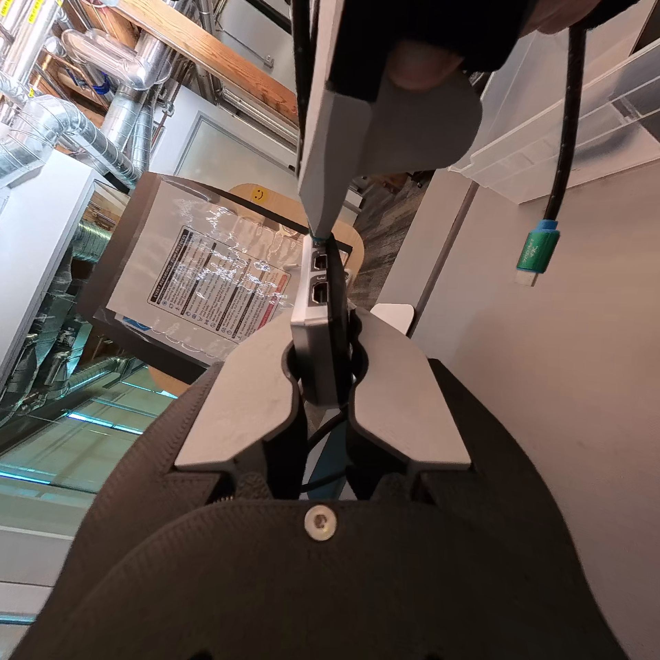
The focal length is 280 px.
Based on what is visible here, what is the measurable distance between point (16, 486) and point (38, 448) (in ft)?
2.227

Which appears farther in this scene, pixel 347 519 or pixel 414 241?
pixel 414 241

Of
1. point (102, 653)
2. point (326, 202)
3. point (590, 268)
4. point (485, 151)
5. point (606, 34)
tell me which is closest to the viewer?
point (102, 653)

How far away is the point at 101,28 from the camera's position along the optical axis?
2.471 metres

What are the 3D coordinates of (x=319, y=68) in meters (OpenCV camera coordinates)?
(-0.003, -0.075, 0.079)

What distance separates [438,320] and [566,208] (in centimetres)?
17.8

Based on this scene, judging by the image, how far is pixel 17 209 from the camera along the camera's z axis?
2058mm

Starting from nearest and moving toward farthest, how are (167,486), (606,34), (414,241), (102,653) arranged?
1. (102,653)
2. (167,486)
3. (606,34)
4. (414,241)

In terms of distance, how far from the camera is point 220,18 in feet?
12.832

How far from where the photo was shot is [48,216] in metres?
2.114

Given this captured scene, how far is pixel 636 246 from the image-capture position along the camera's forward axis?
0.706ft

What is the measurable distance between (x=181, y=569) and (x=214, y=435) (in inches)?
1.10

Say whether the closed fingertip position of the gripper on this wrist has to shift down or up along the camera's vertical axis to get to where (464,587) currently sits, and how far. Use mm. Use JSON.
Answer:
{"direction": "down", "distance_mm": 47}

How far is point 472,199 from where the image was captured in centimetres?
44.0

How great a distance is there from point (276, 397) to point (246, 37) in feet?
19.508

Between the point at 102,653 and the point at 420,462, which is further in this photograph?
the point at 420,462

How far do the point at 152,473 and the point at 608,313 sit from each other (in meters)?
0.300

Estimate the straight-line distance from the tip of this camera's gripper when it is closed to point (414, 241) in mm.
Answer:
480

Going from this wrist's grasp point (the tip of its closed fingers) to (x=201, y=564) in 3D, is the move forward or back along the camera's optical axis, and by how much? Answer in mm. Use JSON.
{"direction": "back", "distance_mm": 100}

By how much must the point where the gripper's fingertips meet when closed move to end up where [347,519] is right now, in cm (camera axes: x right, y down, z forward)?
(0.4, 4.2, -9.4)

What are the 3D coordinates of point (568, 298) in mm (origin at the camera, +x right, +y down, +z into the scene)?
(211, -28, 246)

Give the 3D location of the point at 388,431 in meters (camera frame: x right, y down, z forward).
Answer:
(0.015, 0.026, 0.071)

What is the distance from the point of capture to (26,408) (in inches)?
123.38

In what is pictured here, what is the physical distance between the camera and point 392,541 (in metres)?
0.047

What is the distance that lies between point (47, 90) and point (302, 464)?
4005mm

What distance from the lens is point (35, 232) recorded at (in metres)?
2.100

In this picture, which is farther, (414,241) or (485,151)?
(414,241)
